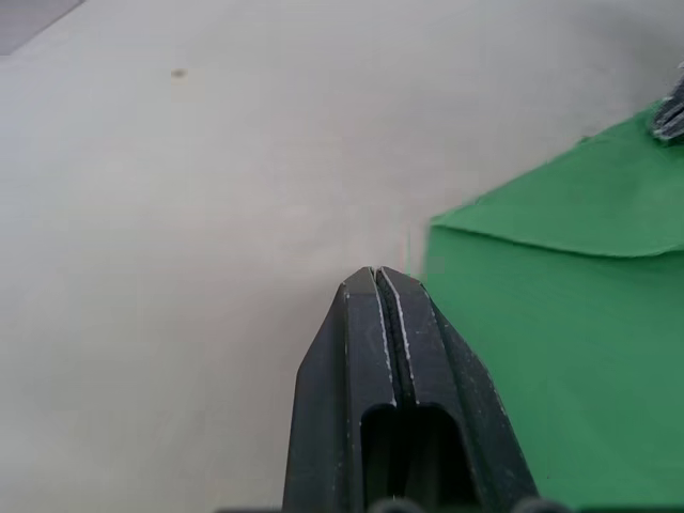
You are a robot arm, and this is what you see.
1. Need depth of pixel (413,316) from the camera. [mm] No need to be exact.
69
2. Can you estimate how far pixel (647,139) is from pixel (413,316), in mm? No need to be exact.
147
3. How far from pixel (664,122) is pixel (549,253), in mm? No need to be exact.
85
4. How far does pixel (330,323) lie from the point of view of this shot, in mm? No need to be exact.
71
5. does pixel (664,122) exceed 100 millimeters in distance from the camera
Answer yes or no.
Yes.
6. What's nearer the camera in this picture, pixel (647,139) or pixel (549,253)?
pixel (549,253)
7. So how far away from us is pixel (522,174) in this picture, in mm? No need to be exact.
144
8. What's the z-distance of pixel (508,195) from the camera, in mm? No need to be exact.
134
